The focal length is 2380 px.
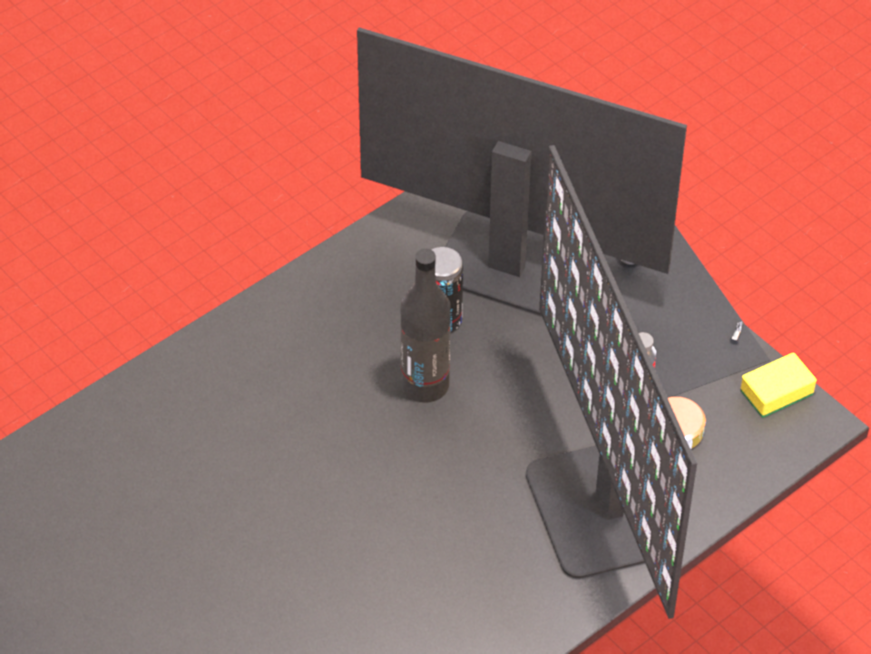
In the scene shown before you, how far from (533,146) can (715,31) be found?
1.761m

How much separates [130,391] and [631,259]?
812mm

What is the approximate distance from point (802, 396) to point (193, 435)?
3.100 ft

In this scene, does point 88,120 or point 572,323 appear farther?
point 88,120

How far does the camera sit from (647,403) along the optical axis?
315.2 centimetres

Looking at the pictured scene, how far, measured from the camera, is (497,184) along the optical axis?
12.165 ft

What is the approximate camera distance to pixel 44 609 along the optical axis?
345.4cm

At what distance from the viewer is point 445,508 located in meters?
3.573

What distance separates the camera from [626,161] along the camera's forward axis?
3592mm

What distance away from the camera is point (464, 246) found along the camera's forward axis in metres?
3.893

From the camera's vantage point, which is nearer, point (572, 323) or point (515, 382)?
point (572, 323)

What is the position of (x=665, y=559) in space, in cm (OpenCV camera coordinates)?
(31.2, 31.5, 323.2)

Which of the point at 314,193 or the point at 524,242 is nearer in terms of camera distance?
the point at 524,242

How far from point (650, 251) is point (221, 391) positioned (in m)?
0.705

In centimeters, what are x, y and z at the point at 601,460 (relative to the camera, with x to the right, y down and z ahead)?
(24.4, 19.7, 350.8)

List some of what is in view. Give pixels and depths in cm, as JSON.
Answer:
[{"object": "monitor", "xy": [623, 413], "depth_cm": 328.2}]

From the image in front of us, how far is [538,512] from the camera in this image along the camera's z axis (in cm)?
356.8

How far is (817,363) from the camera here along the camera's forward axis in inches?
184.98
